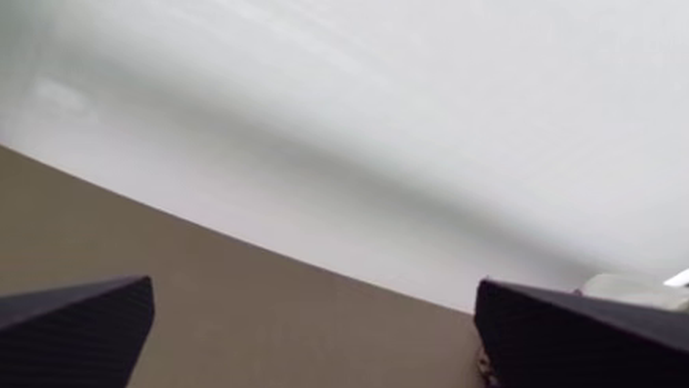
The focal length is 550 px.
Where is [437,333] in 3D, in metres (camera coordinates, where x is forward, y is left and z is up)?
(0.782, -0.139, -0.207)

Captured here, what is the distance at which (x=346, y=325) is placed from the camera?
0.675 metres

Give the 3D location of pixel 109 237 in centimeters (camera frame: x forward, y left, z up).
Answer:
(52.1, 24.0, -4.7)

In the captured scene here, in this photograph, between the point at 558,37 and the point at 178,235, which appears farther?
the point at 178,235

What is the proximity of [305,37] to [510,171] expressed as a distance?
1.125 ft

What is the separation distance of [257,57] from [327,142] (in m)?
0.149

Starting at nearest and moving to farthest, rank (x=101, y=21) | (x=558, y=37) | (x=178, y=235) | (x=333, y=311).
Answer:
(x=101, y=21)
(x=558, y=37)
(x=178, y=235)
(x=333, y=311)

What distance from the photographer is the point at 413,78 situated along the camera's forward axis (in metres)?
0.547

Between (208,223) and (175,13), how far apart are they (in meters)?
0.350

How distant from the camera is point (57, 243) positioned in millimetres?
477

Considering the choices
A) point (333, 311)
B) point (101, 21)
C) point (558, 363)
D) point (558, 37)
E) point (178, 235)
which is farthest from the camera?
point (333, 311)

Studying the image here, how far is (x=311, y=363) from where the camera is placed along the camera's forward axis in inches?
24.04

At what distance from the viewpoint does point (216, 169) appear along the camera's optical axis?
2.148 feet

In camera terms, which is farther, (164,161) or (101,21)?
(164,161)

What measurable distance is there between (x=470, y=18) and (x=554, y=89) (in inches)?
5.90

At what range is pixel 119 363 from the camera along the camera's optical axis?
88 mm

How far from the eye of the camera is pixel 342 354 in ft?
2.126

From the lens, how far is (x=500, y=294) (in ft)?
0.326

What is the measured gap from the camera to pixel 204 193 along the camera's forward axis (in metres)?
0.690

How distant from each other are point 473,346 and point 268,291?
37.7 cm

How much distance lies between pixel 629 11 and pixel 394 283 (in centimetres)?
58.0

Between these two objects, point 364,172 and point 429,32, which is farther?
point 364,172

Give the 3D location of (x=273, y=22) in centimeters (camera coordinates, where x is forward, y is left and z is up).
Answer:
(47.9, 6.4, 15.7)
